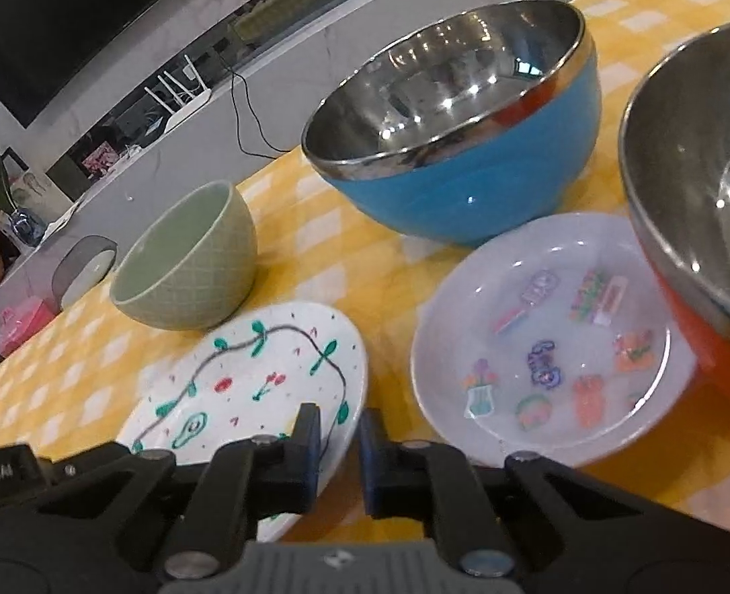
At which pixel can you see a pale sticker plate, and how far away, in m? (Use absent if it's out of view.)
544,338, 0.159 m
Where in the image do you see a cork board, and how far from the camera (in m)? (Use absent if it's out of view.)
absent
